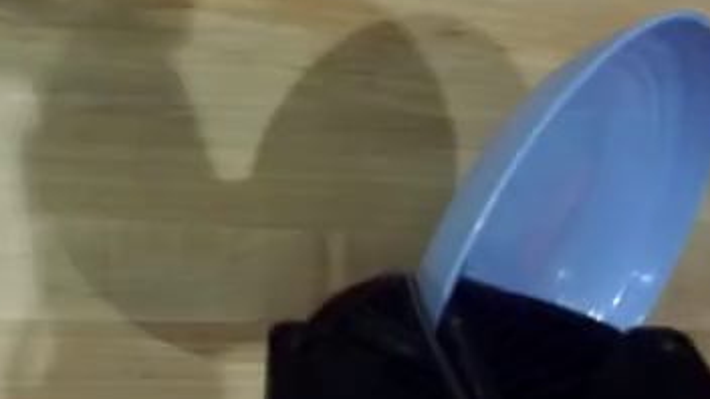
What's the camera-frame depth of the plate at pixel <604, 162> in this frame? roughly 24.0 centimeters
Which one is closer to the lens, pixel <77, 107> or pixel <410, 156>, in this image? pixel <77, 107>
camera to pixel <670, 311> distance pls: roughly 46.6 centimeters
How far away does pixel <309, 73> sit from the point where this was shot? roughly 34.4 centimeters
